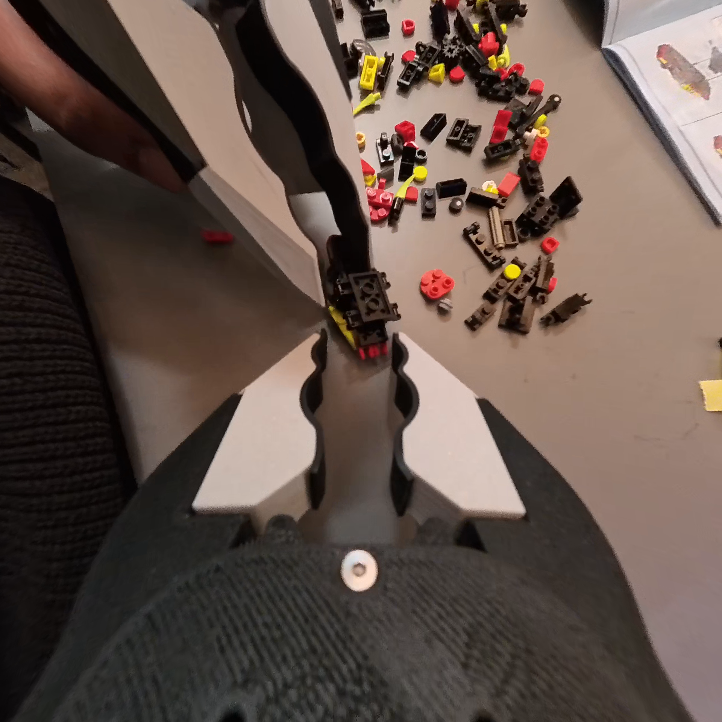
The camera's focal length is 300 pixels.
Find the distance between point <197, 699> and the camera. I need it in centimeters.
Approximately 3.8 cm.
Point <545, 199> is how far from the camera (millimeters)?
Approximately 167 mm.
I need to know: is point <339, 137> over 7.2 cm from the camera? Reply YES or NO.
YES.
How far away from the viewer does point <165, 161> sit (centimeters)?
Approximately 11.4 cm.
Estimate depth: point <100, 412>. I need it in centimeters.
Approximately 13.2 cm.
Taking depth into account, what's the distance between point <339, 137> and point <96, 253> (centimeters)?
Approximately 15.1 cm.
